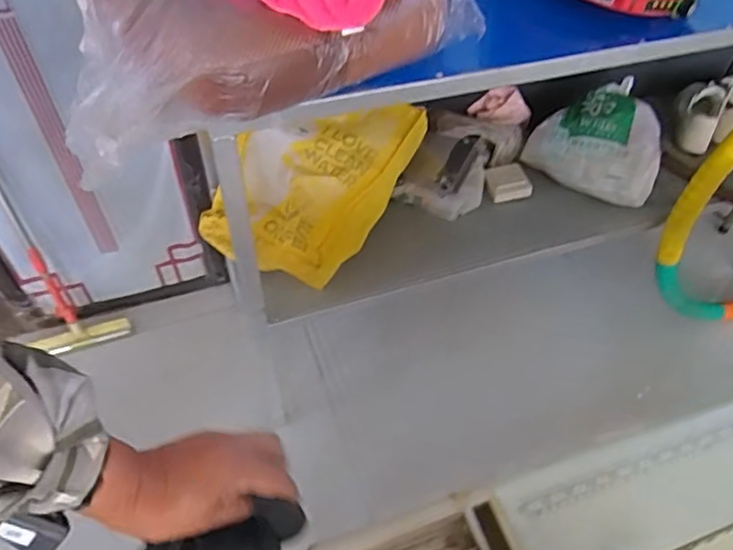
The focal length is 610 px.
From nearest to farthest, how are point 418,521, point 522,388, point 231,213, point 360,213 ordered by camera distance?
point 418,521, point 231,213, point 360,213, point 522,388

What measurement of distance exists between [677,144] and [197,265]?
4.274 feet

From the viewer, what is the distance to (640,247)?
6.489 feet

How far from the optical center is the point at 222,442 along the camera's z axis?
539 millimetres

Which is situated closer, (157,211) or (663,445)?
(663,445)

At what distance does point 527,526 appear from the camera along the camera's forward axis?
0.568 meters

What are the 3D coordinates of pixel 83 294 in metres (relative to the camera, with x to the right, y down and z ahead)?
(-0.707, 0.050, 1.605)

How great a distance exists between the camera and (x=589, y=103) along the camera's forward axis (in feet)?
4.360

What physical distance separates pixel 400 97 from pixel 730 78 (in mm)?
1122

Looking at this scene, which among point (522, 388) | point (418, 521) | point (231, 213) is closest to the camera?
point (418, 521)

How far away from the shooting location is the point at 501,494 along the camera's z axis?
58.5 cm

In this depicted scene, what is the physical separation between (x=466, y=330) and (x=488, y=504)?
1047 mm

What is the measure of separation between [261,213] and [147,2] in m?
0.492

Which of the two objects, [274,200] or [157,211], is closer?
[274,200]

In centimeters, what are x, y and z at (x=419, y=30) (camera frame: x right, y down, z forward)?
(6.8, -30.9, 77.6)

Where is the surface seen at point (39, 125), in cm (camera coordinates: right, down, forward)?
(-62.4, -28.6, 123.2)

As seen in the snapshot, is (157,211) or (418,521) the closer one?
(418,521)

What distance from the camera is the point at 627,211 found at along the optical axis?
1359mm

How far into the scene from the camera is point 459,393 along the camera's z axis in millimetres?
1584

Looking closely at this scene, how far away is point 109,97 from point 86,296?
1027mm

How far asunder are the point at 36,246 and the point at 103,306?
276 millimetres

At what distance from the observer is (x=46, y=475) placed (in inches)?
16.35

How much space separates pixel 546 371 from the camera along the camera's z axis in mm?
1559
